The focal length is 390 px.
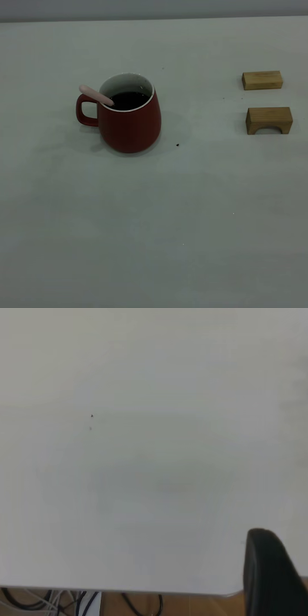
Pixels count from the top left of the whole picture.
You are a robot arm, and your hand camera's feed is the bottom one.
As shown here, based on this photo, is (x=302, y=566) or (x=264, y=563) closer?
(x=264, y=563)

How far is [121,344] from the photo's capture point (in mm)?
593

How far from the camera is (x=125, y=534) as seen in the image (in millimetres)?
463

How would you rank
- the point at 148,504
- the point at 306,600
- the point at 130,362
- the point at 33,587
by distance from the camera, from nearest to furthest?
the point at 306,600
the point at 33,587
the point at 148,504
the point at 130,362

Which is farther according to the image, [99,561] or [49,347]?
[49,347]

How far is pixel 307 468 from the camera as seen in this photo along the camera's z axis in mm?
500

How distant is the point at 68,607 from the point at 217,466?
2.662 ft

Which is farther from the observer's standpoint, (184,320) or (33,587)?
(184,320)

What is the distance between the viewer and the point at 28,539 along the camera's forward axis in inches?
18.19

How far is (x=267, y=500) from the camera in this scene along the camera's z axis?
0.48m

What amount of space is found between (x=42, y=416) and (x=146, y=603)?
718 mm

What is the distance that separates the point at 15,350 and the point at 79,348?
0.303ft

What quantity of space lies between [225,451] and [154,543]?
15.3cm

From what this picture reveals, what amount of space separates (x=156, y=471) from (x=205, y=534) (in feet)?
0.33

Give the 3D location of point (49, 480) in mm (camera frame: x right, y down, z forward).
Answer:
(-130, 23, 495)

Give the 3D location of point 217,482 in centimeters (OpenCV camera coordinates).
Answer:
(8.0, 2.5, 49.3)

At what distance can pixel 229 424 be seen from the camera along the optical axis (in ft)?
1.74

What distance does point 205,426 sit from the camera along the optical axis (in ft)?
1.74

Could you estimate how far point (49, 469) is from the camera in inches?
19.74

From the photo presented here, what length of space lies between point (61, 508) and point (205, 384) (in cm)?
26.4

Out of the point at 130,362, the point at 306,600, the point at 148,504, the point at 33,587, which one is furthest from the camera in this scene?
the point at 130,362

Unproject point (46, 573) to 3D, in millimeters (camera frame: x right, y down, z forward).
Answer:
(-120, 125, 445)

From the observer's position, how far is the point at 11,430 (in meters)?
0.53
